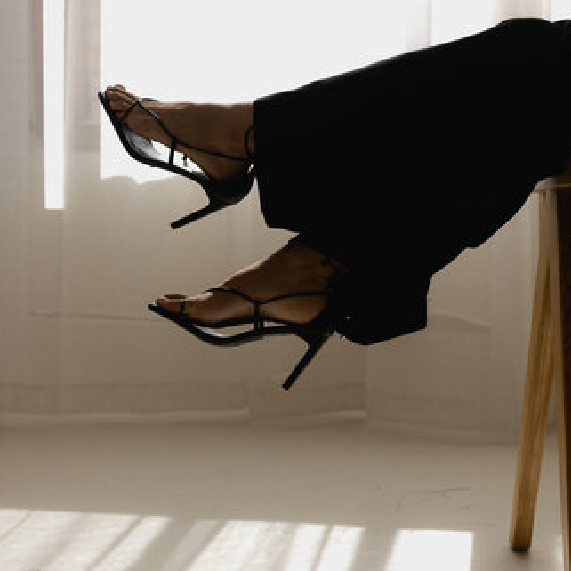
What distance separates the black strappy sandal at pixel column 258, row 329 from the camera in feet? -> 8 ft
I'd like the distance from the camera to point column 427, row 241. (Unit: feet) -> 7 ft
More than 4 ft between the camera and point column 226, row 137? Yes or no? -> Yes
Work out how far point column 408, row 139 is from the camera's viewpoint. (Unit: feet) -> 7 ft
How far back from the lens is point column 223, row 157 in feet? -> 8 ft
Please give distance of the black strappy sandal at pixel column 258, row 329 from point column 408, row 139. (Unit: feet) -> 1 ft
